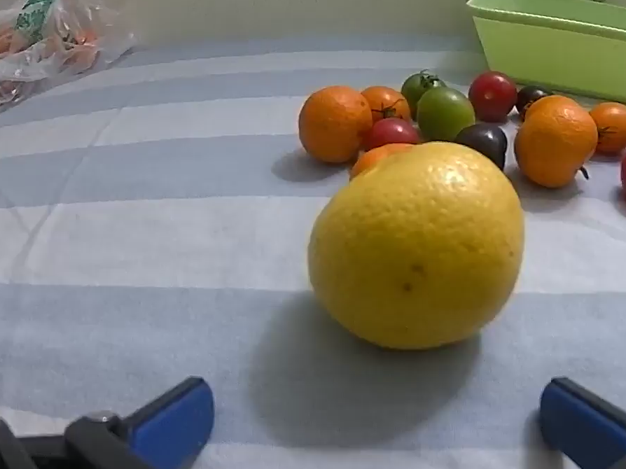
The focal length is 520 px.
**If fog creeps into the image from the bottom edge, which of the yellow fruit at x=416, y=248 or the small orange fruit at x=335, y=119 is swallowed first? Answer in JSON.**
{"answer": "the yellow fruit"}

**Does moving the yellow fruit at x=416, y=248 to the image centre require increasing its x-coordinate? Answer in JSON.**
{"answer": "no"}

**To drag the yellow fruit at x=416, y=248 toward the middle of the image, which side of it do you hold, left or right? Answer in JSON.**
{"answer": "left"}

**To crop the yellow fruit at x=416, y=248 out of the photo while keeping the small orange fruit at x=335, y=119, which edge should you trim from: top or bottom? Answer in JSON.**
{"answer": "bottom"}

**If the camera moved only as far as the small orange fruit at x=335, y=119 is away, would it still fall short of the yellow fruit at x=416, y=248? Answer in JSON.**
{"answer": "no"}

